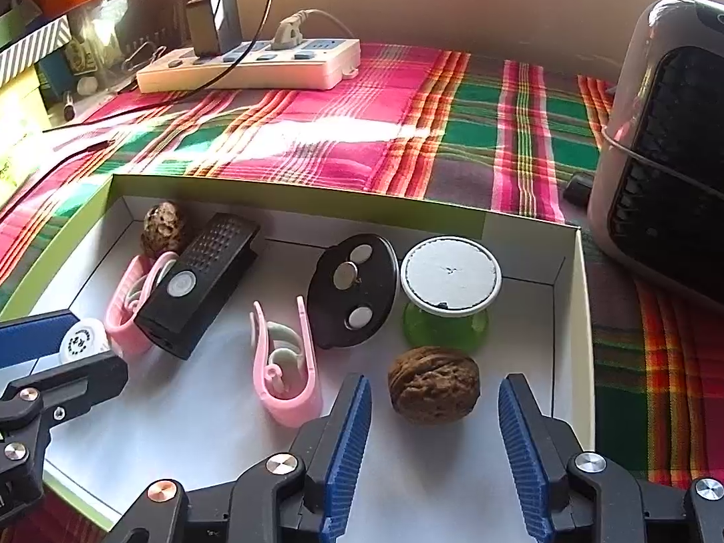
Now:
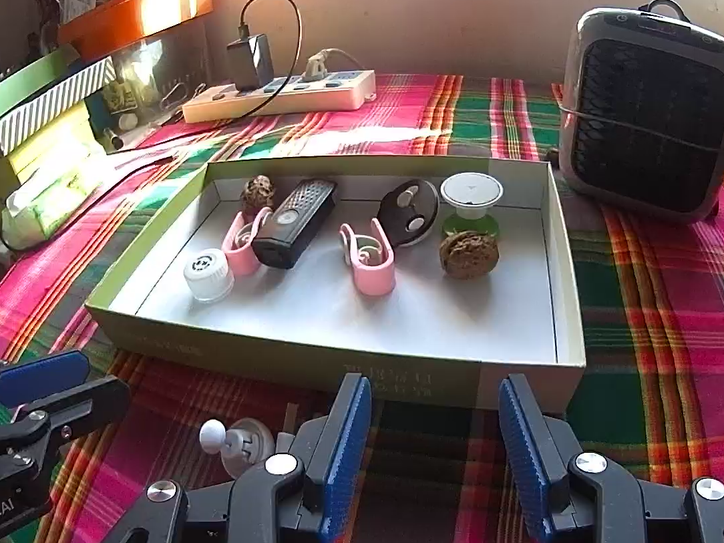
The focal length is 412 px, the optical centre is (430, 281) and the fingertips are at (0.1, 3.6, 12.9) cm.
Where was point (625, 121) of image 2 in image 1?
[700, 179]
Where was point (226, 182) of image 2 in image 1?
[136, 200]
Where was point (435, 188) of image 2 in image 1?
[396, 260]
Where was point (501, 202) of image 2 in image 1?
[495, 296]
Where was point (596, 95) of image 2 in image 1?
[665, 132]
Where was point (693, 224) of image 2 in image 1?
out of view
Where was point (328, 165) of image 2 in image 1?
[255, 193]
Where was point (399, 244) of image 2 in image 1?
[331, 347]
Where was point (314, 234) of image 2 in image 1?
[222, 304]
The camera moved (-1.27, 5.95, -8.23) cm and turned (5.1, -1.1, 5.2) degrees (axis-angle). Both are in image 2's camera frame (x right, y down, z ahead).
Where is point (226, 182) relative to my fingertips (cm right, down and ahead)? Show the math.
Same point in image 1: (136, 200)
Lens distortion: significant, but it mostly cancels in the depth
With the camera's turn undone = (136, 200) rotated by (-5.1, 1.1, -5.2) degrees = (146, 264)
Disparity in y = 264 - 182 = 82 px
Pixels from centre = 264 - 281 = -17 px
Depth = (focal length · move down - pixels from centre · move ahead) / disparity = (412 · 5.95 - (-17) · (-8.23)) / 82 = (2451.4 - 139.91) / 82 = 2311.49 / 82 = 28.2 cm
Right of the camera ≈ -15.7 cm
Down from the camera ≈ -7.6 cm
From the fingertips = (right, down, depth) - fingertips = (-15.7, -7.6, 28.2) - (0.1, 3.6, 12.9) = (-15.8, -11.2, 15.3) cm
Would the fingertips close on that exact spot? no
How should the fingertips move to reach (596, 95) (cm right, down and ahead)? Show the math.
Same point in image 1: (665, 132)
Lens distortion: significant, but it mostly cancels in the depth
With the camera's turn undone = (665, 132) rotated by (-5.1, 1.1, -5.2) degrees = (656, 151)
Disparity in x = 656 - 596 = 60 px
Pixels from centre = 656 - 430 = 226 px
Depth = (focal length · move right - pixels from centre · move ahead) / disparity = (412 · (-1.27) - 226 · (-8.23)) / 60 = (-523.24 - (-1859.98)) / 60 = 1336.74 / 60 = 22.3 cm
Right of the camera ≈ 10.3 cm
Down from the camera ≈ -11.6 cm
From the fingertips = (right, down, depth) - fingertips = (10.3, -11.6, 22.3) - (0.1, 3.6, 12.9) = (10.2, -15.2, 9.4) cm
Would the fingertips close on that exact spot? no
